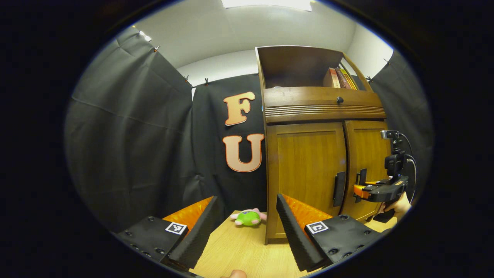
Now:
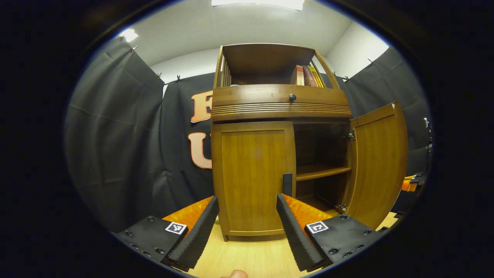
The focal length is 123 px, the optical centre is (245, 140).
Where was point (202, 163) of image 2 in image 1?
[238, 167]
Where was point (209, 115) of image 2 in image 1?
[244, 118]
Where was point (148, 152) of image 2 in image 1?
[179, 155]
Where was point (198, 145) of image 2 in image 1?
[234, 148]
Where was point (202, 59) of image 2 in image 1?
[227, 62]
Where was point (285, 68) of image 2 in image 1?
[317, 71]
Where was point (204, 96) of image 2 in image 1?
[237, 99]
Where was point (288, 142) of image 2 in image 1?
[339, 143]
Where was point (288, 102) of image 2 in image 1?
[336, 104]
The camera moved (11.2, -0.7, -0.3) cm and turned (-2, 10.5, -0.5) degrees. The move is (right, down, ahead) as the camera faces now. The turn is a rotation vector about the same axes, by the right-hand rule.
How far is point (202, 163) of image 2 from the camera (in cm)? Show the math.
Match in image 1: (238, 167)
Lens distortion: too large to triangulate
Depth by eye ≈ 91.5 cm
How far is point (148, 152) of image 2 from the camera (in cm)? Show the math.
Match in image 1: (179, 155)
Lens distortion: too large to triangulate
Depth by eye ≈ 70.5 cm
